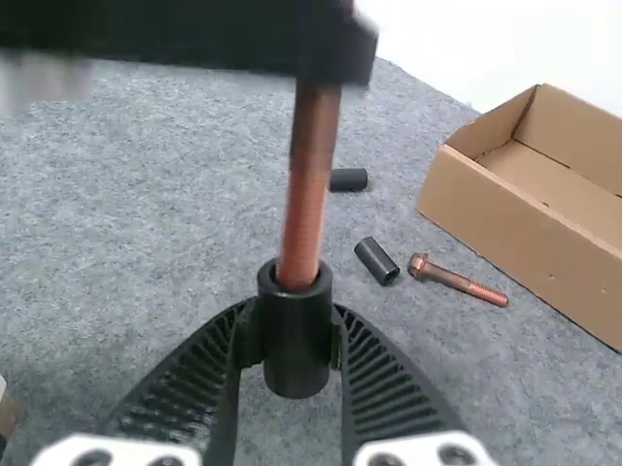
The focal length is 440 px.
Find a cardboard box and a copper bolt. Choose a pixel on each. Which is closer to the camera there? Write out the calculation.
Cardboard box: pixel (547, 170), depth ≈ 43.7 cm
Copper bolt: pixel (422, 269), depth ≈ 31.8 cm
Compare the depths: 31.8 < 43.7
Answer: copper bolt
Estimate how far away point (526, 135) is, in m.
0.46
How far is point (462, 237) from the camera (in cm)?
34.9
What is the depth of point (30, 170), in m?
0.34
